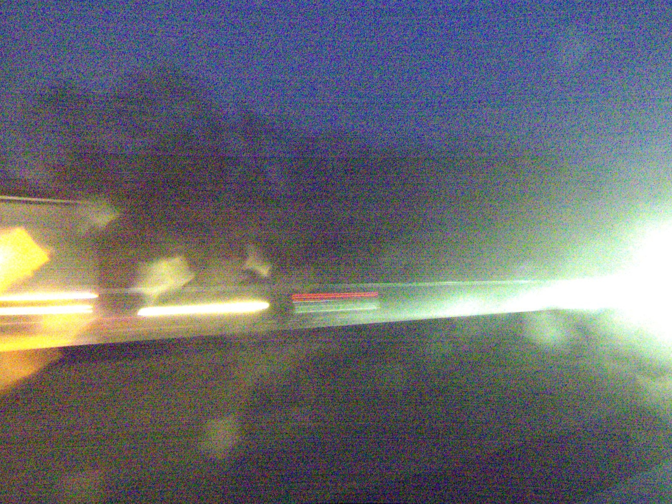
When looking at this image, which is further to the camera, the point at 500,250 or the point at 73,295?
the point at 500,250

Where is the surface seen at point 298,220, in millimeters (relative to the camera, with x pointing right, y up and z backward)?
(-3204, 2677, -36559)

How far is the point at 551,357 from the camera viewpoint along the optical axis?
3.87 meters

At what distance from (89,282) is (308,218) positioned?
30180mm

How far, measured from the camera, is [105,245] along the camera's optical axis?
1315cm

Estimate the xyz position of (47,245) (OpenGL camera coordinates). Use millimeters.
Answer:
(-8301, 187, -12503)

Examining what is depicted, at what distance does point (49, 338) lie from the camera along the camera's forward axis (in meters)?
12.6

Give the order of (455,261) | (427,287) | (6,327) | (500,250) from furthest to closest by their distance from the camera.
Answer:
(500,250) → (455,261) → (427,287) → (6,327)

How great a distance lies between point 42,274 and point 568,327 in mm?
13620

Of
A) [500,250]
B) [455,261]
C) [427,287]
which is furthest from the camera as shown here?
[500,250]

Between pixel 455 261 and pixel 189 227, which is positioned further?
pixel 455 261

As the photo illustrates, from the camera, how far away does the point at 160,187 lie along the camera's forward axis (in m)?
35.0

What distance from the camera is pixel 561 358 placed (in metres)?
3.94

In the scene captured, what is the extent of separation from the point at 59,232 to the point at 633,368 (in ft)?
46.4

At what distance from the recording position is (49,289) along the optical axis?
12.5 metres

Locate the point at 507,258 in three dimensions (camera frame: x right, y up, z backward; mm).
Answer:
(21473, -742, -50370)

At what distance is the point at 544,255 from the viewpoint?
5474 centimetres

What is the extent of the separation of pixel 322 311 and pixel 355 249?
28.5 metres

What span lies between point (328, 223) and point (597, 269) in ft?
128

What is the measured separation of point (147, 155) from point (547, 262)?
46.6 metres

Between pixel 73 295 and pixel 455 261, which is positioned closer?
pixel 73 295

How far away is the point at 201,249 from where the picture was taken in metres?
34.1

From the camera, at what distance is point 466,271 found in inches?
1734
